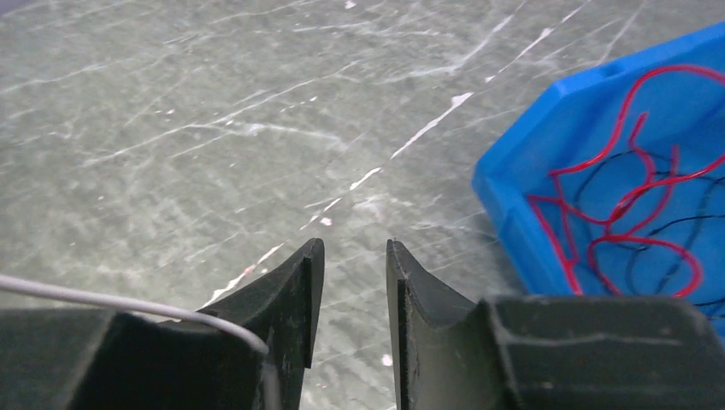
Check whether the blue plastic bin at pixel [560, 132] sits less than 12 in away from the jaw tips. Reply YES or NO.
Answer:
YES
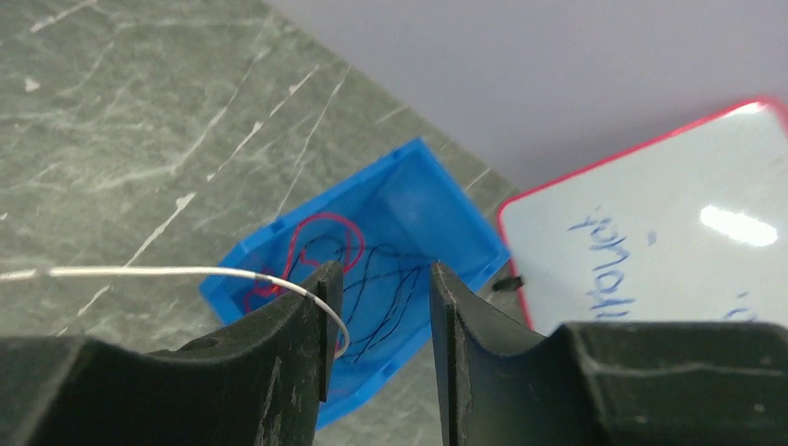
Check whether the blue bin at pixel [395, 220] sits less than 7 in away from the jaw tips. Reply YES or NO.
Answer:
NO
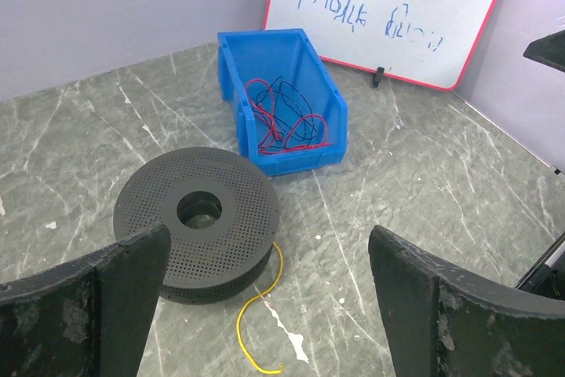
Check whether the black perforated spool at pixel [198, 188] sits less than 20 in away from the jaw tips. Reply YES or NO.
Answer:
YES
